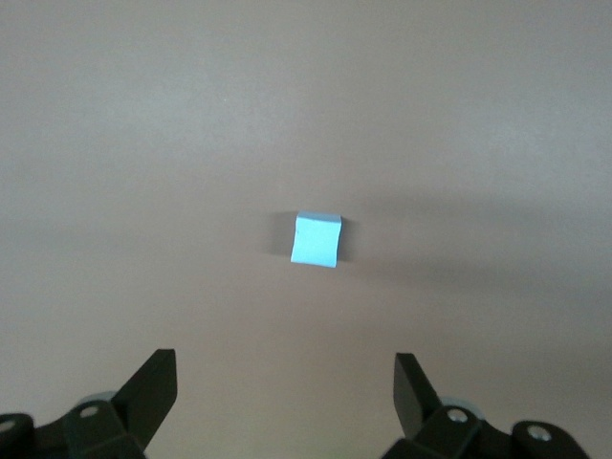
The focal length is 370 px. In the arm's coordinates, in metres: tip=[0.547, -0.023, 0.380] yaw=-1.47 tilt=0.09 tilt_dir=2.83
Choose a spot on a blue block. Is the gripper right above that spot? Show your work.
Blue block: pixel (317, 229)
Spot straight below the gripper: (310, 239)
Offset right in the picture ~ 0.010 m
Offset up in the picture ~ 0.012 m
Picture right, in the arm's axes = (cos(yaw), sin(yaw)) = (cos(-1.47), sin(-1.47)) = (0.101, -0.995)
Picture up, in the arm's axes = (-sin(yaw), cos(yaw)) = (0.995, 0.101)
Move = offset right * picture right + offset up * picture up = 0.010 * (0.101, -0.995) + 0.012 * (0.995, 0.101) = (0.013, -0.009) m
Target = tip + move = (0.547, -0.023) + (0.013, -0.009) = (0.560, -0.032) m
Distance to move = sqrt(0.013**2 + (-0.009)**2) = 0.016 m
Lined up (within 0.02 m)? 0.016 < 0.02, so yes
